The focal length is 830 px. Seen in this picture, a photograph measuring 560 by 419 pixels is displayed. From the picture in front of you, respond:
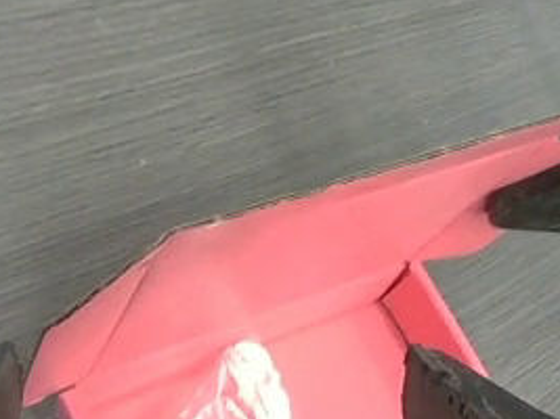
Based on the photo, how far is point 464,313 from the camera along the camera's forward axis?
34.7 centimetres

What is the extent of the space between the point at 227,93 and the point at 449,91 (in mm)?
125

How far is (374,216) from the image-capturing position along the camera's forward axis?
208 mm

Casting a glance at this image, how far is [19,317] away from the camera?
0.784 ft

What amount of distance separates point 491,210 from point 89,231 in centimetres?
12.4

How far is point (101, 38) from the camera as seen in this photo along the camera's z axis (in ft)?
0.948

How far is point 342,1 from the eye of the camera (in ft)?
1.211

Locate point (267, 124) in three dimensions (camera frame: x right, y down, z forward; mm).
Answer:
(-5, -32, 320)

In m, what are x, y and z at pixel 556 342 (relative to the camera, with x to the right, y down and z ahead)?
(0.124, 0.060, 0.375)

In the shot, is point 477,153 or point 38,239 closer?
point 477,153

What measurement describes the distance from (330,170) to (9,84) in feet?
0.423

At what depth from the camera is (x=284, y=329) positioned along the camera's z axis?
0.888 feet

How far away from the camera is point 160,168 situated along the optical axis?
0.285 metres

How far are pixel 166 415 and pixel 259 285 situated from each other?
0.055 meters

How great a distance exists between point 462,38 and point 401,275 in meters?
0.171

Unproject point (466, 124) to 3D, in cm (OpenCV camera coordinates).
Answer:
(8.6, -3.9, 39.0)

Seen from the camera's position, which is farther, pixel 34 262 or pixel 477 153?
pixel 34 262

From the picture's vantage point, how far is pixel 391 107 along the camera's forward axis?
1.192 feet

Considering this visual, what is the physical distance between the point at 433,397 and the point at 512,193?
0.393ft

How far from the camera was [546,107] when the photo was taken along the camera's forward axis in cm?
43.1
